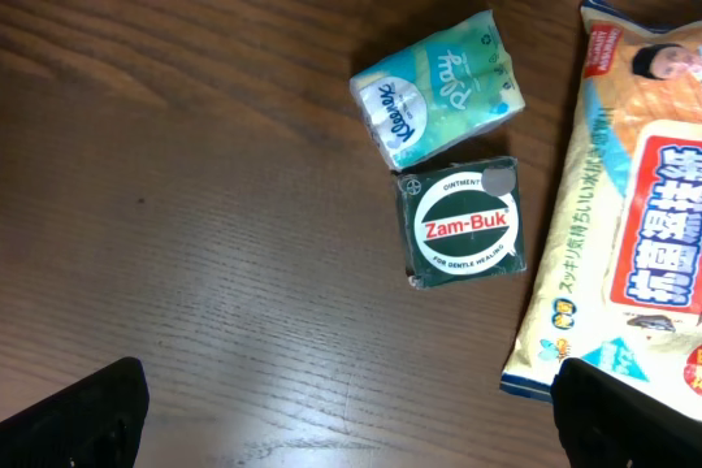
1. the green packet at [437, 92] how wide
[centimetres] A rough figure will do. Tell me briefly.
A grasp on the green packet at [437, 92] requires a jaw opening of about 5 cm.
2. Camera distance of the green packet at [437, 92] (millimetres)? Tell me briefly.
Seen from the camera, the green packet at [437, 92] lies at a depth of 203 mm.
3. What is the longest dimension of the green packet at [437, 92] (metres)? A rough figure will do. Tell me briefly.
The length of the green packet at [437, 92] is about 0.08 m.
